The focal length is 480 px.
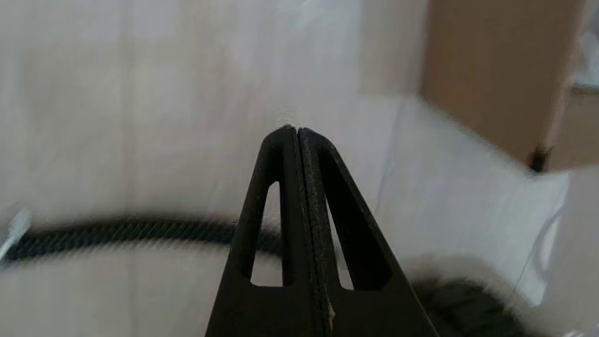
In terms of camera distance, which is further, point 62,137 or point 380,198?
point 380,198

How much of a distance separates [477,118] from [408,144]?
0.291ft

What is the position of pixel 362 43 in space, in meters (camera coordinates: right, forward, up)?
(0.043, 0.337, 0.087)

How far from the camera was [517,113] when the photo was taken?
276mm

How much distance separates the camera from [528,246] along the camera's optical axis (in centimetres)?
51.0

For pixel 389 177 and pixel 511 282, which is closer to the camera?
pixel 389 177

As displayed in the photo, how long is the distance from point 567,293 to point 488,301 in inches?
8.44

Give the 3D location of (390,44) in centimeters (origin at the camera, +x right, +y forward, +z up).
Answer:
(6.3, 34.5, 8.8)

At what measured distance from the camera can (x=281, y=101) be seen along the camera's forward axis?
336 mm

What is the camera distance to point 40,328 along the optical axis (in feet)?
1.166

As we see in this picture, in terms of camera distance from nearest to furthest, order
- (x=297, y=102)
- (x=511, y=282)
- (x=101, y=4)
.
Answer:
(x=101, y=4) → (x=297, y=102) → (x=511, y=282)

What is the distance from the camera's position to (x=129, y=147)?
0.313 meters

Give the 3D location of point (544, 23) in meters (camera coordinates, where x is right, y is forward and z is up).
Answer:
(0.122, 0.249, 0.073)

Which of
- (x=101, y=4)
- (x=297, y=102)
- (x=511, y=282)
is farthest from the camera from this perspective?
(x=511, y=282)

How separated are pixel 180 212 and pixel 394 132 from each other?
176 mm

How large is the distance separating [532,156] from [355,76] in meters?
0.130

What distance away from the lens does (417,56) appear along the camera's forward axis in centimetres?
35.7

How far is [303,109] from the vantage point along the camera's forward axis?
1.132 ft

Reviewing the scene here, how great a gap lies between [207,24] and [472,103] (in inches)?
6.85

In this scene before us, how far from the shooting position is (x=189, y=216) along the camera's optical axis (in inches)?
13.93

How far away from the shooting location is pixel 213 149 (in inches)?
13.21

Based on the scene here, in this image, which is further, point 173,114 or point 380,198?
point 380,198

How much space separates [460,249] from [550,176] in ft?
0.356
